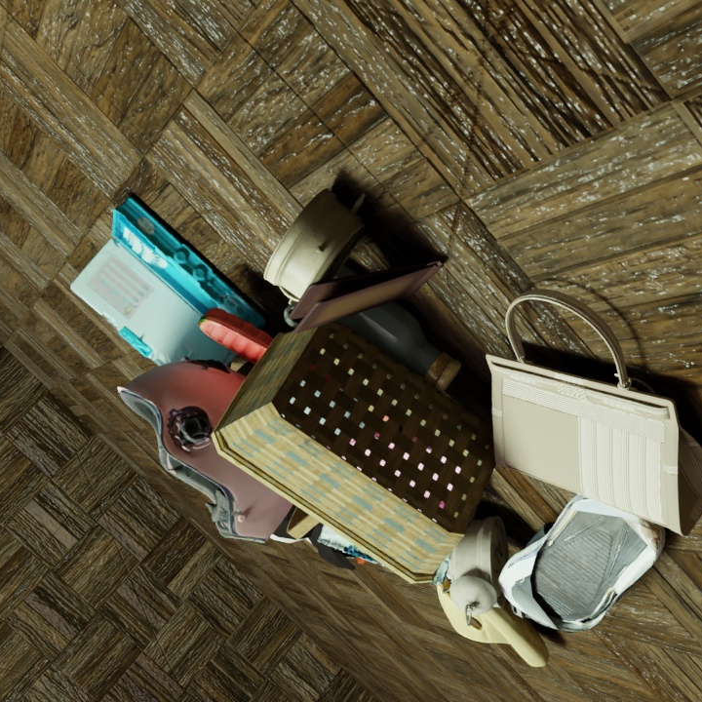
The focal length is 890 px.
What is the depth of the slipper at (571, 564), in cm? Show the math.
Opposite edges: (628, 513), (528, 619)
True span across the view ≈ 14.8 cm
Apparent span = √((628 − 528)² + (619 − 513)²) = 146 px
Depth = focal length × true span / apparent span = 890 × 14.8 / 146 = 90.2 cm
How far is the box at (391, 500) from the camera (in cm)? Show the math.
Opposite edges: (304, 496), (479, 496)
True span across the view ≈ 20.7 cm
Apparent span = 479 − 304 = 175 px
Depth = focal length × true span / apparent span = 890 × 20.7 / 175 = 105.3 cm
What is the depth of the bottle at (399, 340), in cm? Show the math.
Opposite edges: (342, 318), (447, 388)
True span across the view ≈ 11.8 cm
Apparent span = √((447 − 342)² + (388 − 318)²) = 126 px
Depth = focal length × true span / apparent span = 890 × 11.8 / 126 = 83.3 cm
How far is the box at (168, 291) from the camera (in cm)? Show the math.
Opposite edges: (104, 245), (233, 361)
True span across the view ≈ 21.9 cm
Apparent span = √((233 − 104)² + (361 − 245)²) = 173 px
Depth = focal length × true span / apparent span = 890 × 21.9 / 173 = 112.7 cm
